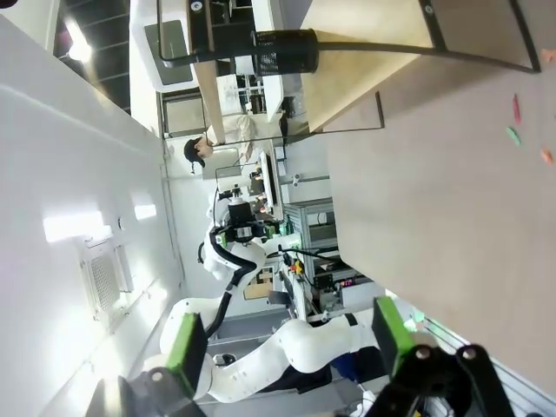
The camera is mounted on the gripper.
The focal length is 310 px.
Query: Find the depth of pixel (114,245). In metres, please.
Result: around 3.10 meters
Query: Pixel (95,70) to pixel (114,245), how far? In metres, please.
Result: around 3.71 meters
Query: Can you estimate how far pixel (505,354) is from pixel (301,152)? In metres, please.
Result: around 2.93 meters
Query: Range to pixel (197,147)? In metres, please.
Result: around 2.49 meters
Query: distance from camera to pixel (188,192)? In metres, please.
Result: around 5.76 meters
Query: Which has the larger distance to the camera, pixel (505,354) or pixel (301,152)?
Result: pixel (301,152)
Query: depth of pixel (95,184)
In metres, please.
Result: around 2.78 meters
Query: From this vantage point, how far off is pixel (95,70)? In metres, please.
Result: around 4.63 meters
